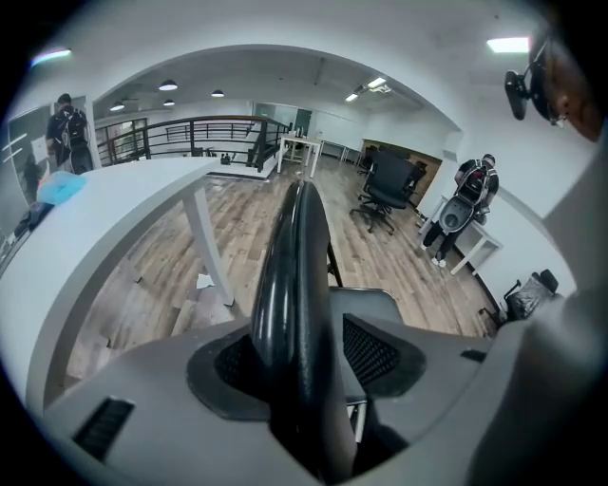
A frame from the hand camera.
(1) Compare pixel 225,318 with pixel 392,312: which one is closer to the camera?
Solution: Pixel 392,312.
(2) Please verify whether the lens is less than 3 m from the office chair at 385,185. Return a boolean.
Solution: True
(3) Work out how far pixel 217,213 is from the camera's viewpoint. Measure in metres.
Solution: 1.423 m.
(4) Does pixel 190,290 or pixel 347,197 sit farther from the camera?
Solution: Pixel 347,197.
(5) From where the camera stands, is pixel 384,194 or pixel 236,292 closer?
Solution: Pixel 236,292.
